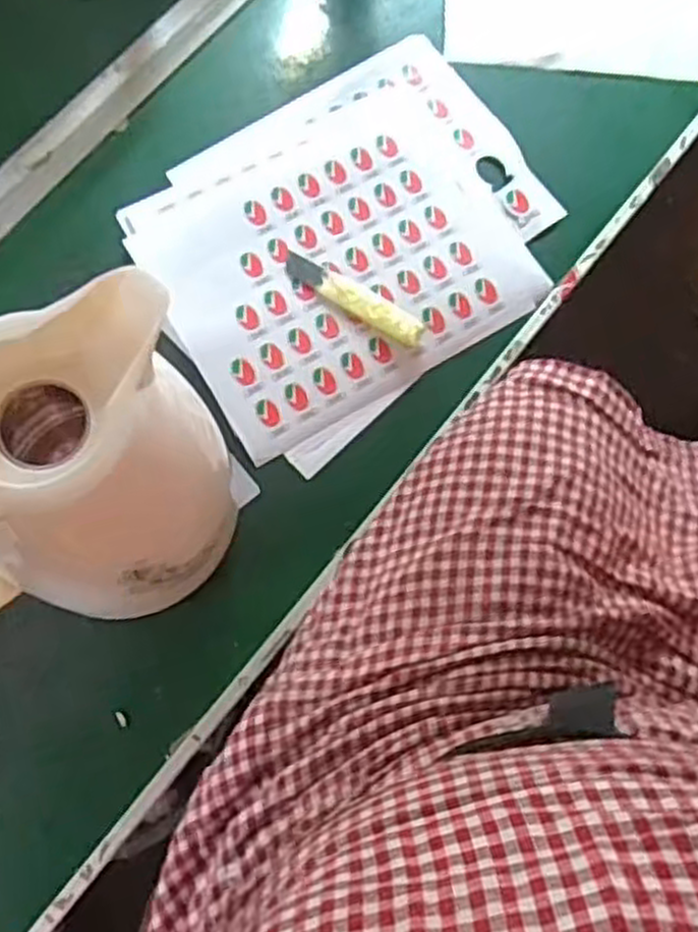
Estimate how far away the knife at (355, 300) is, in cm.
54.9
